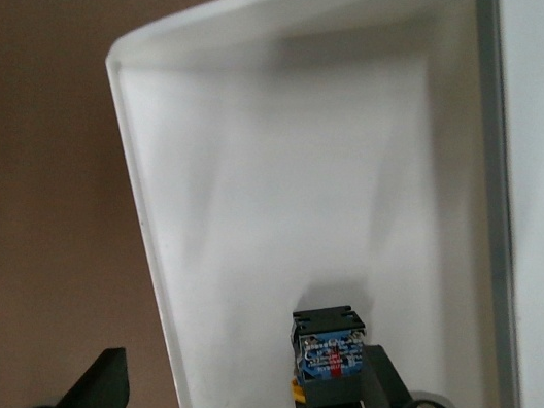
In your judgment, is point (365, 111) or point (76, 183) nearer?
point (365, 111)

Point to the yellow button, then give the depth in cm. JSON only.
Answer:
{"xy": [329, 358], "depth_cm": 21.7}

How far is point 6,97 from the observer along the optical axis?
1.064ft

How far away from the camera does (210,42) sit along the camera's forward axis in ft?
0.711

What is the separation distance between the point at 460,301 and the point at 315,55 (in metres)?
0.178

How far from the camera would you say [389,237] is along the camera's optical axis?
261mm

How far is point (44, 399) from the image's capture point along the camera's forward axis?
14.48 inches

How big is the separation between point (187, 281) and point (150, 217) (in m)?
0.049

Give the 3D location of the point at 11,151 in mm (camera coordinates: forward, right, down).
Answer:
(332, -218, -44)

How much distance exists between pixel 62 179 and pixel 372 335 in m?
0.278

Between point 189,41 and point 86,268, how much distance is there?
233 mm

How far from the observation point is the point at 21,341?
14.20 inches

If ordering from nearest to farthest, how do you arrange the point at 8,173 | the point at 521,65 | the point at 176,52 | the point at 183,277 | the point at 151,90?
the point at 521,65
the point at 176,52
the point at 151,90
the point at 183,277
the point at 8,173

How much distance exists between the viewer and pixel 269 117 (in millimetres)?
253

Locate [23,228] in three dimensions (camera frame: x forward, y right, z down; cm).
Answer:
(34.2, -21.5, 2.1)

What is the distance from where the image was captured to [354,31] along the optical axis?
230mm

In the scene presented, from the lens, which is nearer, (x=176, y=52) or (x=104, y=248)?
(x=176, y=52)

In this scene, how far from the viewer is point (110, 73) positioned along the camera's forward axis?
226 millimetres
